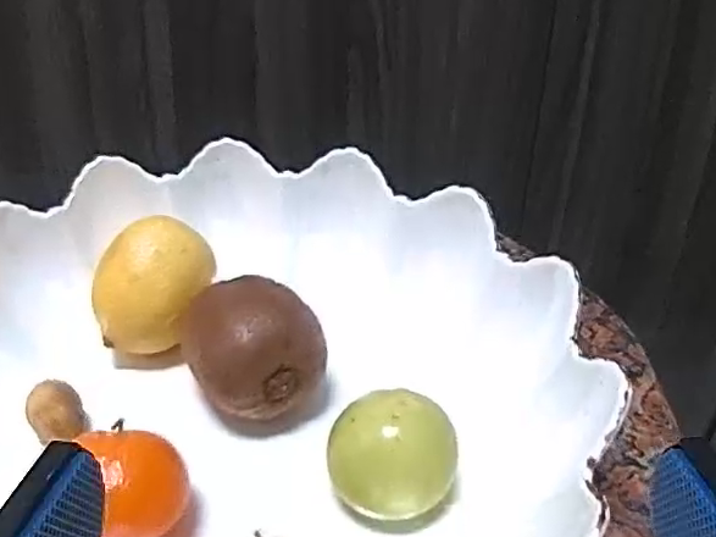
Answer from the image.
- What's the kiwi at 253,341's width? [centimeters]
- 5.3 centimeters
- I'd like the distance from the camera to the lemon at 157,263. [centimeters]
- 30.7 centimeters
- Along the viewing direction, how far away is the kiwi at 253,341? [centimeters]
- 27.9 centimeters
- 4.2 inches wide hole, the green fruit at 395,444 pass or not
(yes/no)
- Yes
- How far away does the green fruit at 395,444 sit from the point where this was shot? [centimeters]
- 24.9 centimeters
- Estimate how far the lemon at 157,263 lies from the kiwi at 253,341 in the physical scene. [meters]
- 0.060 meters
